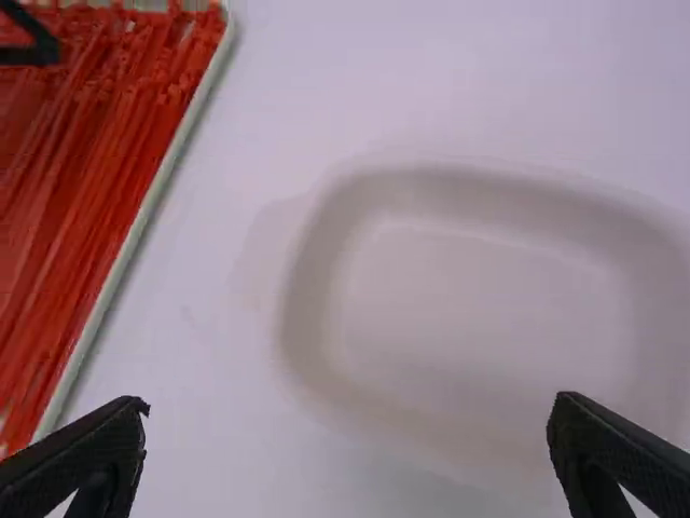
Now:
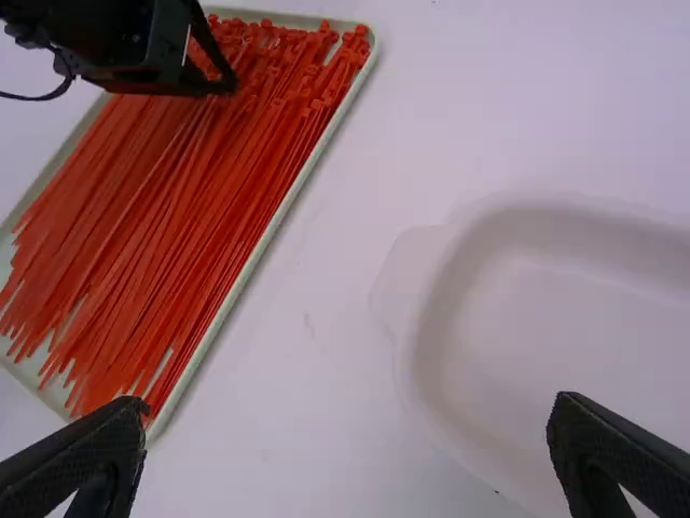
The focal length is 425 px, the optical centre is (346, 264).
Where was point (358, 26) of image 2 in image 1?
[210, 4]
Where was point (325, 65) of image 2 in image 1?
[179, 47]
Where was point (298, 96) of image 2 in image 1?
[151, 82]
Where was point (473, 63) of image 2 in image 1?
[327, 35]
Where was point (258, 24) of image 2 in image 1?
[107, 8]
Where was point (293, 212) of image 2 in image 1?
[162, 202]
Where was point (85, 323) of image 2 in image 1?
out of view
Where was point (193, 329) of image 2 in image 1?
[66, 338]
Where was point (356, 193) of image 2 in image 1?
[223, 176]
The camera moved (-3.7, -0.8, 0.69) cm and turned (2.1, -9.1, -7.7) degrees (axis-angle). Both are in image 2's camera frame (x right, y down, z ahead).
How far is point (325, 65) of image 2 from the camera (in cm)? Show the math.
Match in image 1: (179, 47)
Lens distortion: small
With the camera's turn undone = (179, 47) rotated by (-2.1, 9.1, 7.7) degrees = (282, 60)
Parallax in x = 282 − 325 = -43 px
Pixels from centre = 282 − 346 = -64 px
Depth = (focal length × move right − pixels from centre × move ahead) ÷ parallax = (425 × (-3.7) − (-64) × 0.69) ÷ (-43) = (-1572.5 − (-44.16)) ÷ (-43) = -1528.34 ÷ (-43) = 35.5 cm
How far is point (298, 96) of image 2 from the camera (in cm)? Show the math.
Match in image 1: (151, 82)
Lens distortion: small
With the camera's turn undone = (151, 82) rotated by (-2.1, 9.1, 7.7) degrees = (253, 91)
Parallax in x = 253 − 298 = -45 px
Pixels from centre = 253 − 346 = -93 px
Depth = (focal length × move right − pixels from centre × move ahead) ÷ parallax = (425 × (-3.7) − (-93) × 0.69) ÷ (-45) = (-1572.5 − (-64.17)) ÷ (-45) = -1508.33 ÷ (-45) = 33.5 cm
